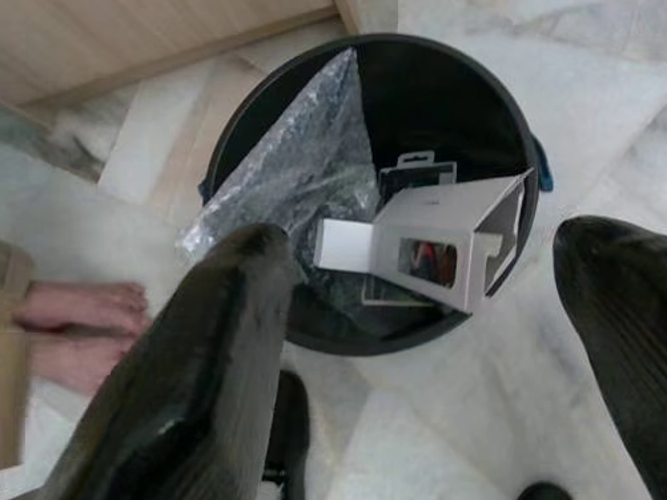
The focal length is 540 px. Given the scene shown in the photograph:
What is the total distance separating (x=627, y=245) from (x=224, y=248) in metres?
0.06

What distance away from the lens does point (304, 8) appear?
2.415ft

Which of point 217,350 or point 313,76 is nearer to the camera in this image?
point 217,350

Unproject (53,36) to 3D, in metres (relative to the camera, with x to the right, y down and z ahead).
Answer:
(-0.368, -0.282, 0.718)

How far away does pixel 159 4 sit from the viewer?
68.2 cm

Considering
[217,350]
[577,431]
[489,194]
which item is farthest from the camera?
[577,431]

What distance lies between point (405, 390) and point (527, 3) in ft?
1.86

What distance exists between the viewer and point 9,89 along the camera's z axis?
834 mm

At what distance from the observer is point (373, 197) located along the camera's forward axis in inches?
24.95

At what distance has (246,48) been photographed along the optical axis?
866 millimetres

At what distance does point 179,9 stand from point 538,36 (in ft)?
1.61

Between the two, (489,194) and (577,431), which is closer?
(489,194)

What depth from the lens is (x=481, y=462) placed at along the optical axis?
62.5cm

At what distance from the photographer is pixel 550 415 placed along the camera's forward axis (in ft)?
2.01

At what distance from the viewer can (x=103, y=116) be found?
3.025 feet

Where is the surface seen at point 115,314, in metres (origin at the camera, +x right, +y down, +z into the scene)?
(-0.301, 0.089, 0.771)

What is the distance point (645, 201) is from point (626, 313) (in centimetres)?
66.6
